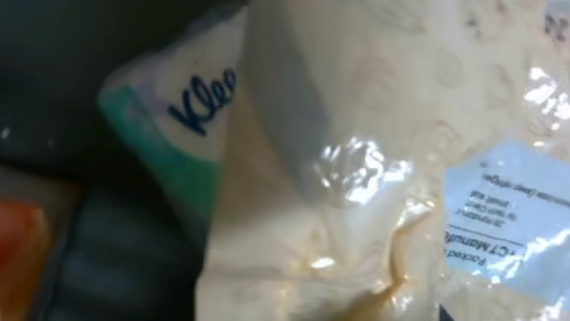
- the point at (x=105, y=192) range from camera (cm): 11.1
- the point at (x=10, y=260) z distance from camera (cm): 8.6
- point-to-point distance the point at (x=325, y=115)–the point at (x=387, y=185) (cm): 1.5
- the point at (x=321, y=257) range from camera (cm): 6.4
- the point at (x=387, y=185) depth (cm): 6.6
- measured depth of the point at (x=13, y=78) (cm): 10.1
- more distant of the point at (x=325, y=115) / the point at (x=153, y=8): point at (x=153, y=8)
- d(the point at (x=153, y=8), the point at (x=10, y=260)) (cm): 6.3
